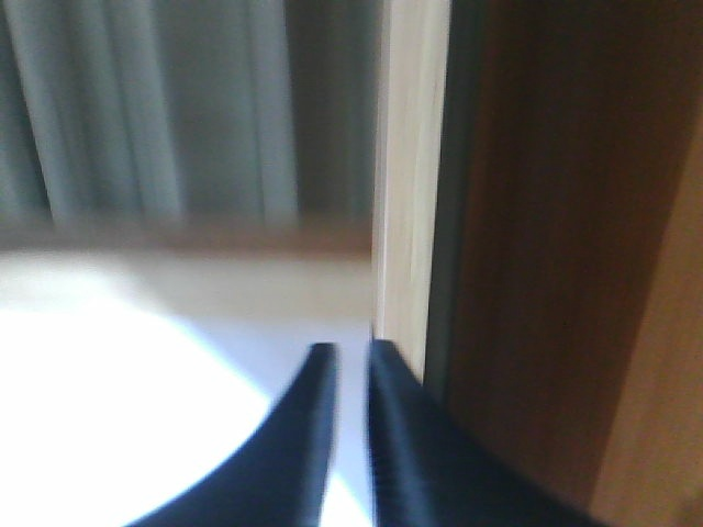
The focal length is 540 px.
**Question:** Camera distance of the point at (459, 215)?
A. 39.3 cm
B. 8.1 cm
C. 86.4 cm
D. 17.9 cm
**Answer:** D

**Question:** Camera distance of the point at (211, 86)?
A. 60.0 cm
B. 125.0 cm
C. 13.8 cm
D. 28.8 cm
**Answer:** A

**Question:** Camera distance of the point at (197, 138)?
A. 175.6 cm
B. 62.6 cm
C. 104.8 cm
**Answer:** B

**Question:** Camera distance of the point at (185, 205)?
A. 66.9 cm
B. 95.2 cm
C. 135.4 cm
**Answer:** A

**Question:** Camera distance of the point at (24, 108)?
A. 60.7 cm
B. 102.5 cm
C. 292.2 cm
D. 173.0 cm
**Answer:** A

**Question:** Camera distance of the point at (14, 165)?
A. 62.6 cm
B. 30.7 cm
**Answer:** A

